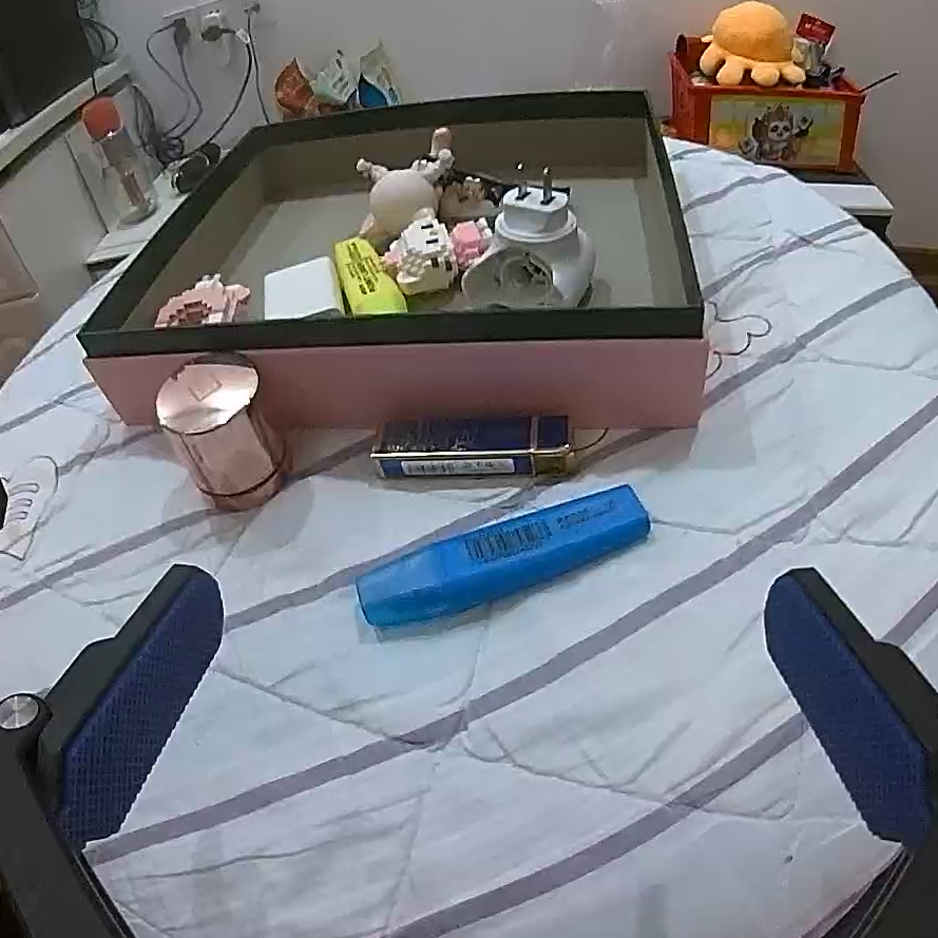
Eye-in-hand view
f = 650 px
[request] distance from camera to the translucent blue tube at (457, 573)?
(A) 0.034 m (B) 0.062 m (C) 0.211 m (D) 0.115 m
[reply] C
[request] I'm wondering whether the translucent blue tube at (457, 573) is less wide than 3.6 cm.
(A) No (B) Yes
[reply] B
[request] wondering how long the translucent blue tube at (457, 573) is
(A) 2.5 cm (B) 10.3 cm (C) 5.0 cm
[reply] B
